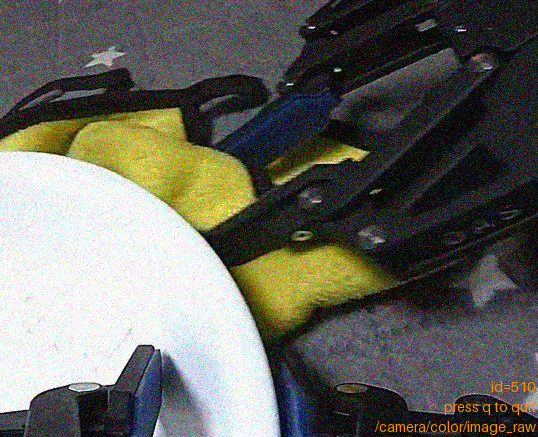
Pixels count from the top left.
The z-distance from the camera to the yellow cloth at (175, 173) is 193 mm.
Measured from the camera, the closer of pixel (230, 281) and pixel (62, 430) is pixel (62, 430).
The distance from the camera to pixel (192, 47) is 312 mm.
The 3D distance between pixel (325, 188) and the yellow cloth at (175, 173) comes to 57 mm.
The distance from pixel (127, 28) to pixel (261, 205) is 218 mm.
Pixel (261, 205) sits 171 mm from the camera.
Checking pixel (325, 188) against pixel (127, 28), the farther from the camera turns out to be pixel (127, 28).
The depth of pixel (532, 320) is 180 mm.
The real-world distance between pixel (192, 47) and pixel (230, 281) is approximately 202 mm.
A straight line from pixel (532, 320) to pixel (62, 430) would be 156 mm long.
